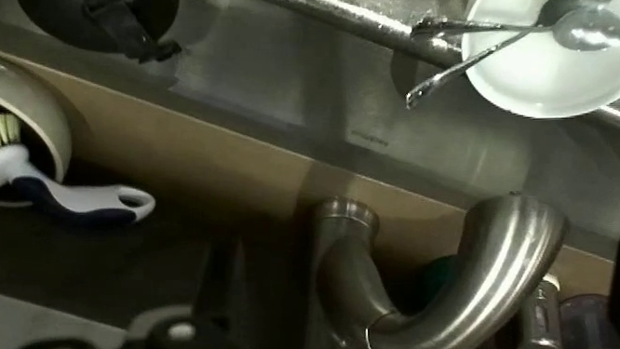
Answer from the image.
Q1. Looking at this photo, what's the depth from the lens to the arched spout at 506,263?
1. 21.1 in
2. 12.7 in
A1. 2

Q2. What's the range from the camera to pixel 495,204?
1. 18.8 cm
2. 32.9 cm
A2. 2

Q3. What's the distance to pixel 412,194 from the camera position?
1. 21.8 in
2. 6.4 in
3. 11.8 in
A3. 1

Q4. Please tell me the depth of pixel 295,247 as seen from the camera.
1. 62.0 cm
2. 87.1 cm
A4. 1

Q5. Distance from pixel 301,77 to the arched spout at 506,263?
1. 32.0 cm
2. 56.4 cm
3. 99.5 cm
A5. 1

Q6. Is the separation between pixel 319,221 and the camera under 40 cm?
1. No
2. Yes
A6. 1

